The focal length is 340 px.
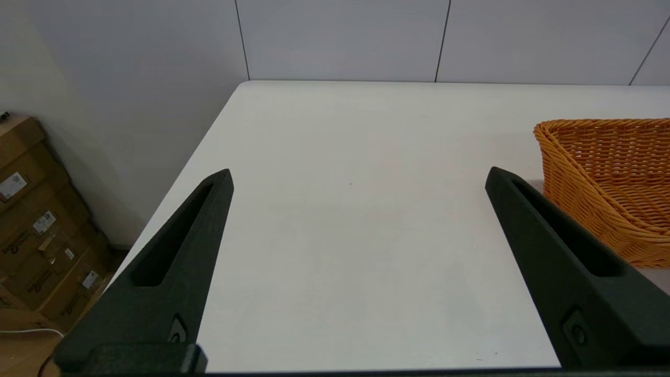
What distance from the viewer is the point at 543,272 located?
0.091m

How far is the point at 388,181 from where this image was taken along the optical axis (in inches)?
17.91

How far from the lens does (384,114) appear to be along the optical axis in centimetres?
58.9

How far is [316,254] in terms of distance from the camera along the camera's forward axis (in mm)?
360

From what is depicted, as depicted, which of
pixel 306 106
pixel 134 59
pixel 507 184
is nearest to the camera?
pixel 507 184

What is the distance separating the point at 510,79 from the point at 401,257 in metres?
0.533

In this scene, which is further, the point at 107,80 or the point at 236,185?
the point at 107,80

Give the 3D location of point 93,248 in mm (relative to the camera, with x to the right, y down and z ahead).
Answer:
(-821, 186, 1113)

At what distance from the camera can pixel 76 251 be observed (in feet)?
3.416

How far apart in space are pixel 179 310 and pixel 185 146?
848 mm

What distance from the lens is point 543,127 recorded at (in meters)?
0.393

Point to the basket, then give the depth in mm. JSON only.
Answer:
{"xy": [607, 173], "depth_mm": 424}

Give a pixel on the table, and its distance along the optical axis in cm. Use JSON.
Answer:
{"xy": [340, 220], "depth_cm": 39.9}

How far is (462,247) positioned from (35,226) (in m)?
1.092

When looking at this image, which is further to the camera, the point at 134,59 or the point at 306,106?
the point at 134,59

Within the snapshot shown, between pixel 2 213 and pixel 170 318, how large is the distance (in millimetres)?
1082

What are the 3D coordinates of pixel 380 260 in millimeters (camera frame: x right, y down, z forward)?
(42, 71, 357)

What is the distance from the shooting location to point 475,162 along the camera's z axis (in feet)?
1.618

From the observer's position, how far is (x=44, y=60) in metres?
0.709
